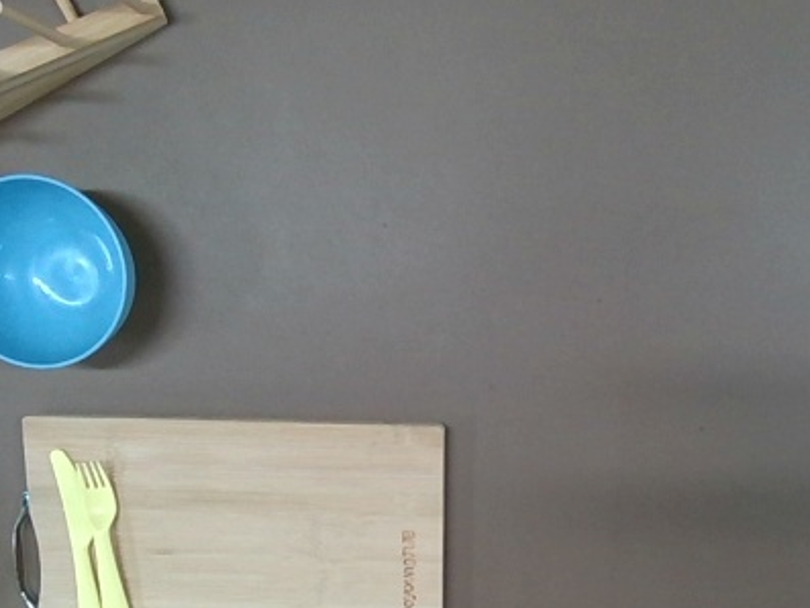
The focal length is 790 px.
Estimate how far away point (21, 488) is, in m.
0.633
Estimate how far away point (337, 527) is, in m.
0.624
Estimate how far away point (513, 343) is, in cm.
61.0
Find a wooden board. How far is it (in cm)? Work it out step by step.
Location: (282, 543)
Edges: (42, 559), (442, 568)
Size in the image = √((442 − 42)² + (568 − 559)²) = 400 px
True size ≈ 32.2 cm
Distance = focal length × true size ÷ size in the image = 790 × 32.2 ÷ 400 = 63.6 cm
